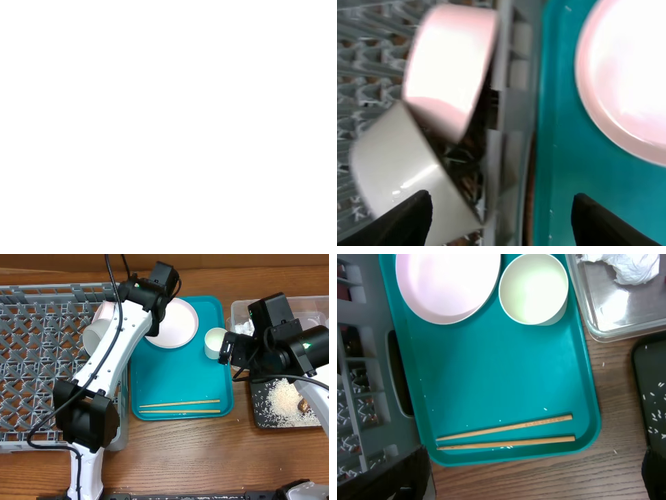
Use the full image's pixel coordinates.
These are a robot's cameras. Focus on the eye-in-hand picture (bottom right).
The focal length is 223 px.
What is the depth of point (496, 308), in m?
0.339
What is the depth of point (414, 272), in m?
0.363
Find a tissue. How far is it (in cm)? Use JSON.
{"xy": [627, 266], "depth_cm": 25.0}
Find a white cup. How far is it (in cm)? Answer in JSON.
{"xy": [534, 288], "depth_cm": 24.3}
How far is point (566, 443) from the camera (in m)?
0.323
